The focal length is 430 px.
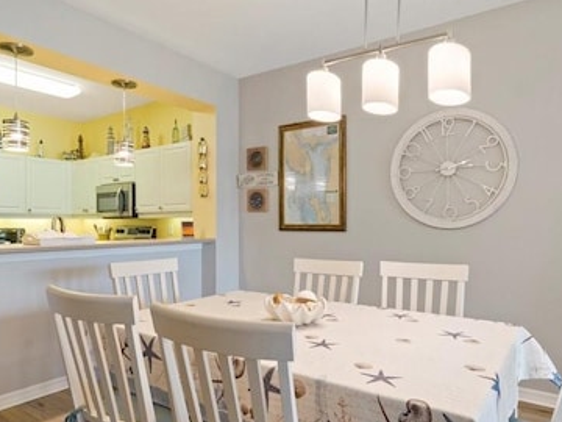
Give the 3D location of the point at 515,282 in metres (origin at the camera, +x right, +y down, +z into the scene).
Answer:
(1.52, 0.46, 2.70)

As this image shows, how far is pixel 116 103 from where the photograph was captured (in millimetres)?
4975

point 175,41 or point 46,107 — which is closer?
point 175,41

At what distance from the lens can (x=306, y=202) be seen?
3666mm

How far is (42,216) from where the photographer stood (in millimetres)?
5371

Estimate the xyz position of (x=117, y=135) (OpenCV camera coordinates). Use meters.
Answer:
(-2.07, -0.95, 5.50)

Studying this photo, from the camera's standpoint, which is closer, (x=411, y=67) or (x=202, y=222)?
(x=411, y=67)

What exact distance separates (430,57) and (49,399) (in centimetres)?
299

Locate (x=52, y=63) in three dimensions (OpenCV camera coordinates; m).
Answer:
(-1.51, -0.97, 2.89)

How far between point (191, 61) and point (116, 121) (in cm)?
228

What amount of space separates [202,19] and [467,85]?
216 cm

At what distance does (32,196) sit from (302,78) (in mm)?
3625

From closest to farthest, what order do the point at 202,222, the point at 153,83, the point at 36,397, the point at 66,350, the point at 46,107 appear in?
the point at 66,350
the point at 36,397
the point at 153,83
the point at 202,222
the point at 46,107

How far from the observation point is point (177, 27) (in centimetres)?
313

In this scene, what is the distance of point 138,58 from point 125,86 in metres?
0.28

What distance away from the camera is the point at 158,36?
328 centimetres

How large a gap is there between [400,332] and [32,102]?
4.92m

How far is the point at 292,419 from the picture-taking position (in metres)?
1.00

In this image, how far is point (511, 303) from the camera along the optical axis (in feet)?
8.91

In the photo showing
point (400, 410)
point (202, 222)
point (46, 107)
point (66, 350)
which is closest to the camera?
point (400, 410)

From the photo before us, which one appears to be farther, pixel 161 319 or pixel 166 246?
pixel 166 246

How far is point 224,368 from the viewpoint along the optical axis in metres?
1.04

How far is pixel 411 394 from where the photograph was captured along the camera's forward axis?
108cm
